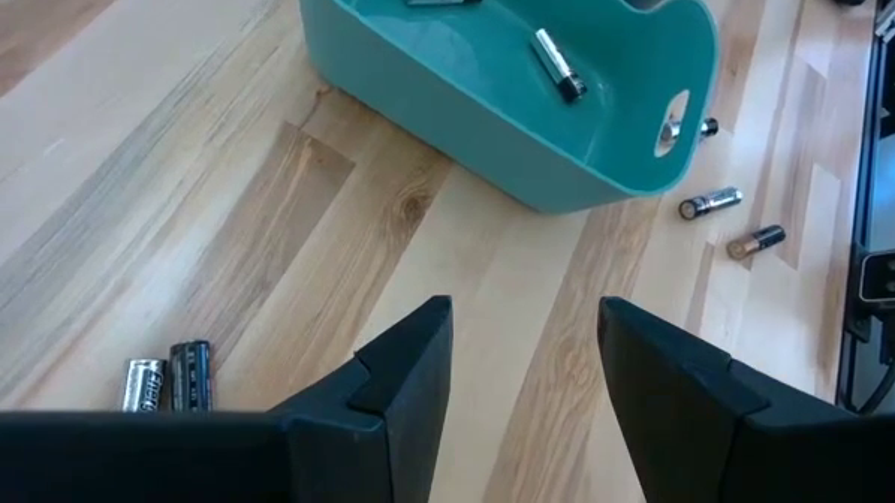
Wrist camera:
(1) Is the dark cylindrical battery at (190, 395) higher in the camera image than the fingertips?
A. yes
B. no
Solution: B. no
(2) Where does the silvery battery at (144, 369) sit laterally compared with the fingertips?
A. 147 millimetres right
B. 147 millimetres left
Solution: B. 147 millimetres left
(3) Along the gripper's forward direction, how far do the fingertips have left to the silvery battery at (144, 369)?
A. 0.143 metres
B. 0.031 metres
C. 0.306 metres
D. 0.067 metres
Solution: D. 0.067 metres
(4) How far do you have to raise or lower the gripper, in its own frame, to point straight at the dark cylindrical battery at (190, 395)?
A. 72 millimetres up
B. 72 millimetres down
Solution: B. 72 millimetres down
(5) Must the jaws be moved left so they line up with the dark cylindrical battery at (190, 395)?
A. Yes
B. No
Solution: A. Yes
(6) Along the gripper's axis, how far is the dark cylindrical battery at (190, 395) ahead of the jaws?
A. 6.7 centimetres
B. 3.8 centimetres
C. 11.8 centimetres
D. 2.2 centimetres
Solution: A. 6.7 centimetres
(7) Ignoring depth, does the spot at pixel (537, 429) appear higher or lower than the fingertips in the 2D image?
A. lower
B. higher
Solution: A. lower
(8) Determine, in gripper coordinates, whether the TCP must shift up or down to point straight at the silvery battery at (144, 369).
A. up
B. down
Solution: B. down
